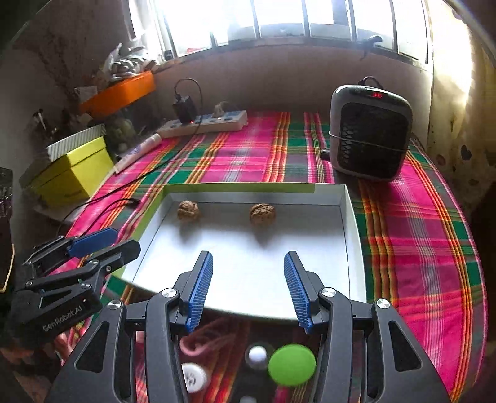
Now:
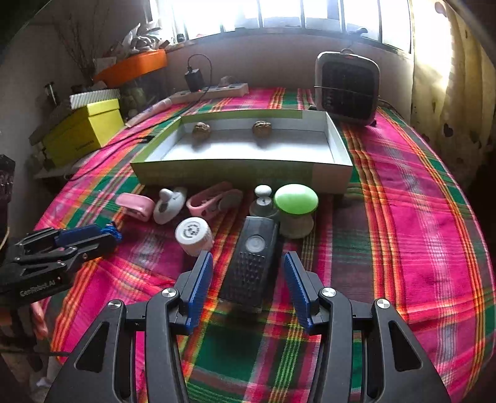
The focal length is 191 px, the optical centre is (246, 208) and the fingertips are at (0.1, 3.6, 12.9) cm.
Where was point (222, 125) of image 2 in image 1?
[215, 198]
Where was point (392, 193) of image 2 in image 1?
[406, 306]
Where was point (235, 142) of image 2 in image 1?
[231, 231]
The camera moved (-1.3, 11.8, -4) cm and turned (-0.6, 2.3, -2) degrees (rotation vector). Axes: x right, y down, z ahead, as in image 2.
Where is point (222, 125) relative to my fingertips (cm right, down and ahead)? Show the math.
In image 1: (215, 198)
Lens distortion: too large to triangulate
Depth by eye ~ 29.0 cm
Right of the camera ~ -3.9 cm
Down from the camera ~ -13.5 cm
From the fingertips = (right, down, depth) - fingertips = (-3.9, -13.5, 29.0) - (0.1, 3.6, 12.9) = (-4.0, -17.1, 16.1) cm
Would the fingertips close on that exact spot? no
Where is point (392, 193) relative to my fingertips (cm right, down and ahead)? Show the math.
In image 1: (406, 306)
Lens distortion: too large to triangulate
Depth by eye ~ 16.7 cm
Right of the camera ~ 16.3 cm
Down from the camera ~ -1.6 cm
From the fingertips = (right, down, depth) - fingertips = (16.3, -1.6, 16.7) - (0.1, 3.6, 12.9) = (16.2, -5.2, 3.8) cm
Would the fingertips close on that exact spot? no
